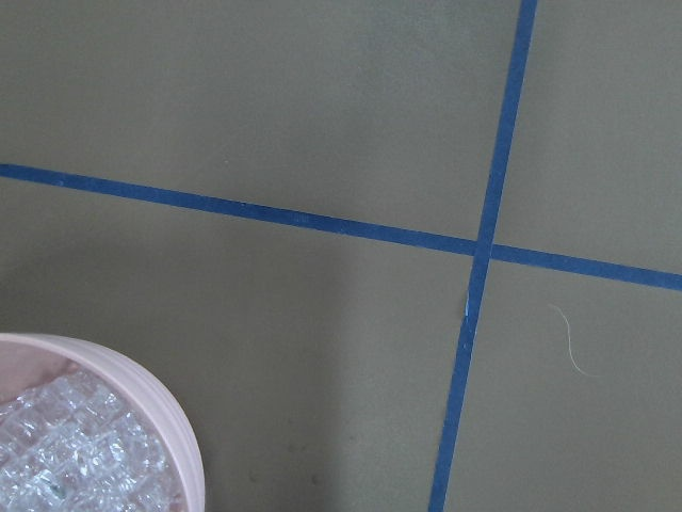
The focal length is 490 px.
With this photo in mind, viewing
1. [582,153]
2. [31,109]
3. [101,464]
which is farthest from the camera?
[31,109]

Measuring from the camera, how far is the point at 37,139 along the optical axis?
1.115 feet

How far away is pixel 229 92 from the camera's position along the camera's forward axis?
0.331m

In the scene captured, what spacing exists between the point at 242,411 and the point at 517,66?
11.52 inches

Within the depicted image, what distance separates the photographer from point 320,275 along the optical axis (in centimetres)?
33.1

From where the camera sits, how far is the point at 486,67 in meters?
0.321

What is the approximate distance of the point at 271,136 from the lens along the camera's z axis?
330 mm

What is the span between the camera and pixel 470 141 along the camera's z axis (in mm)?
323

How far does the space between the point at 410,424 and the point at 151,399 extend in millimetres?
167

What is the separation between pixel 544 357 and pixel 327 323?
0.144m

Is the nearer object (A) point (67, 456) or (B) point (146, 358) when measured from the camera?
(A) point (67, 456)

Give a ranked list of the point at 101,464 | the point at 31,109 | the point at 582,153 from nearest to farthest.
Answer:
the point at 101,464 < the point at 582,153 < the point at 31,109

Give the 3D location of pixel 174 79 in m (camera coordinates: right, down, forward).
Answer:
(-0.114, -0.118, 0.333)

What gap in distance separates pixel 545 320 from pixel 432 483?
5.22 inches

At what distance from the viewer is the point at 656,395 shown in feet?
1.053

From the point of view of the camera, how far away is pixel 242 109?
331mm

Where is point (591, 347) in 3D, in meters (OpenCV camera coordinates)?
(0.163, 0.061, 0.322)

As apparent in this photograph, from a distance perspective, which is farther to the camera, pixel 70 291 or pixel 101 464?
pixel 70 291

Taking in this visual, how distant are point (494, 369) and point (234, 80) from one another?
0.259m

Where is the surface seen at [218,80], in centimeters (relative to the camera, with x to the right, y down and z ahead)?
(-8.3, -11.7, 33.1)

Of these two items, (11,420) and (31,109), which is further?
(31,109)

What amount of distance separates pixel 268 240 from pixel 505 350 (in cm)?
17.4

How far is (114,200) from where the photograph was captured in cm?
33.8
